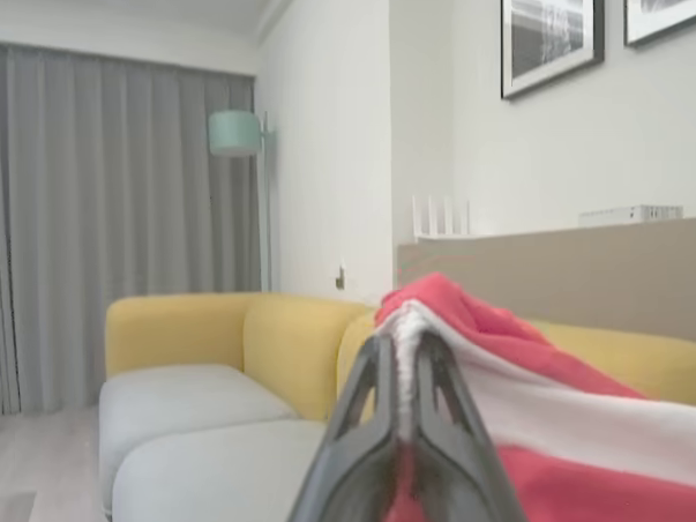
Operator: Hey, which is nearer the camera, the sofa at pixel x=658, y=366 or pixel x=395, y=57?
Robot: the sofa at pixel x=658, y=366
Operator: Estimate the camera's range to pixel x=356, y=312. Give it in cm. No need to be exact. Don't use digits.
Robot: one hundred eighty-four centimetres
Operator: how far is the teal-shaded floor lamp at pixel x=234, y=133 from pixel x=290, y=54 in real life
Give it in cm. No need to be exact. Don't use digits.
Robot: fifty-three centimetres
